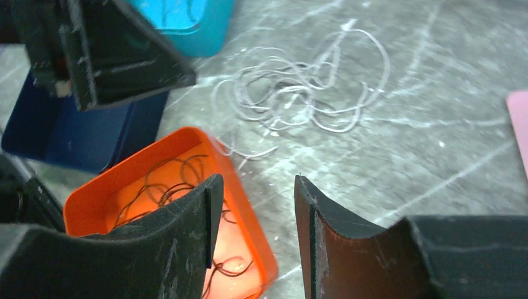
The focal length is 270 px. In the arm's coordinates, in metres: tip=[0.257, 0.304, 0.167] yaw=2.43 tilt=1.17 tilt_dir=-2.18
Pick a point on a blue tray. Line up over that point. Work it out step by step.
Blue tray: at (55, 135)
Where the gripper would land: (297, 204)
Gap right in the picture ≈ -0.363 m
Gap up in the picture ≈ 0.107 m
Picture right, in the arm's axes = (cos(yaw), sin(yaw)) = (cos(2.43), sin(2.43)) = (-0.757, 0.653)
Picture up, in the arm's axes = (-sin(yaw), cos(yaw)) = (-0.653, -0.757)
Move = gap right · picture right + gap up · picture up = -0.363 · (-0.757, 0.653) + 0.107 · (-0.653, -0.757) = (0.205, -0.318) m
New position = tip + move = (0.257, 0.304) + (0.205, -0.318) = (0.462, -0.014) m
Length of the move = √(0.205² + (-0.318)²) = 0.378 m
Lined up before the move (within 0.02 m)? 0.378 ≥ 0.02, so no
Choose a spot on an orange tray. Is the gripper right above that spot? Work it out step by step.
Orange tray: at (96, 202)
Where the gripper would land: (297, 204)
Gap right in the picture ≈ -0.251 m
Gap up in the picture ≈ 0.004 m
Picture right, in the arm's axes = (cos(yaw), sin(yaw)) = (cos(2.43), sin(2.43)) = (-0.757, 0.653)
Picture up, in the arm's axes = (-sin(yaw), cos(yaw)) = (-0.653, -0.757)
Move = gap right · picture right + gap up · picture up = -0.251 · (-0.757, 0.653) + 0.004 · (-0.653, -0.757) = (0.187, -0.167) m
New position = tip + move = (0.257, 0.304) + (0.187, -0.167) = (0.444, 0.137) m
Length of the move = √(0.187² + (-0.167)²) = 0.251 m
Lined up (within 0.02 m)? 0.251 ≥ 0.02, so no
